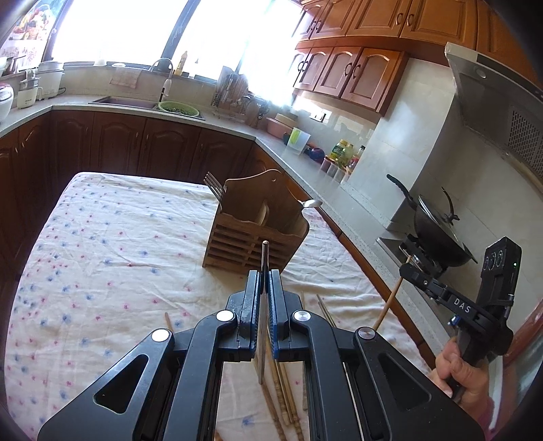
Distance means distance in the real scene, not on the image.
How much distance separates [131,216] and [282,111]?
1818mm

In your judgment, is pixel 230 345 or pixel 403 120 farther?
pixel 403 120

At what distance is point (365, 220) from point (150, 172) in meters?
1.25

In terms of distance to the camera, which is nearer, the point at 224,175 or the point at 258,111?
the point at 224,175

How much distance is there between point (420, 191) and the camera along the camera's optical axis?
0.72 meters

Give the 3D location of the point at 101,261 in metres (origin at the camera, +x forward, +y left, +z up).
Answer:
(0.260, 0.255, -0.062)

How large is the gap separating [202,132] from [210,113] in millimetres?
465

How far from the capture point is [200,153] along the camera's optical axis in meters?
1.25

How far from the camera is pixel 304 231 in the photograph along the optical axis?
1.075 ft

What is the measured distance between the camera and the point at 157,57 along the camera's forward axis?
3.962 feet

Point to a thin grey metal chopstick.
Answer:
(264,271)

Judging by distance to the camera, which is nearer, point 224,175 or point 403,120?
point 403,120

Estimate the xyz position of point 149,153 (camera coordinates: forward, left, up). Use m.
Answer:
(1.111, 0.690, 0.427)

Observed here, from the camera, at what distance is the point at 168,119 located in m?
1.03

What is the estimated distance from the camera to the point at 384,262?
0.53 m

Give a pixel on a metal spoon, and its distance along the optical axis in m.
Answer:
[311, 204], 0.354 m

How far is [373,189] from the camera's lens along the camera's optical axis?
89.0 centimetres

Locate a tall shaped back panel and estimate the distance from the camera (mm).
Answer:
(249, 195), 350 mm

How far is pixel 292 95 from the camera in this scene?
1836 millimetres

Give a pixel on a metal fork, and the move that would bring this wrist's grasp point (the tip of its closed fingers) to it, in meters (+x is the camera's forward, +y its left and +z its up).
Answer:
(214,187), offset (0.146, 0.063, 0.083)

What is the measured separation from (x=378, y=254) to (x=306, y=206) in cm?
35.6
